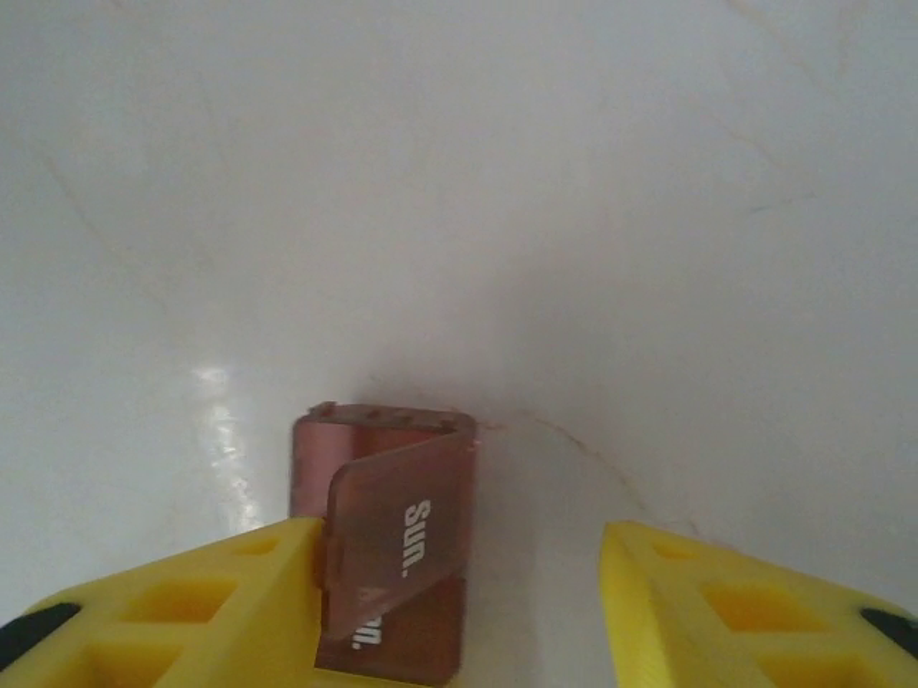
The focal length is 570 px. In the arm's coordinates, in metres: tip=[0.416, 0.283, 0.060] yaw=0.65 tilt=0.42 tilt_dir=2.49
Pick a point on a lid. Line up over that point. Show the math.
Lid: at (390, 472)
Going straight down, the gripper lands at: (476, 502)
Error right in the picture ≈ -0.012 m
Error up in the picture ≈ 0.012 m
Picture right, in the arm's axes = (cos(yaw), sin(yaw)) = (cos(0.65), sin(0.65)) = (0.796, 0.605)
Picture up, in the arm's axes = (-sin(yaw), cos(yaw)) = (-0.605, 0.796)
Move = error right × picture right + error up × picture up = -0.012 × (0.796, 0.605) + 0.012 × (-0.605, 0.796) = (-0.017, 0.002) m
New position = tip + move = (0.416, 0.283) + (-0.017, 0.002) = (0.399, 0.285) m
Distance to move = √((-0.017)² + 0.002²) = 0.017 m
Already lined up (within 0.02 m)? 0.017 < 0.02, so yes
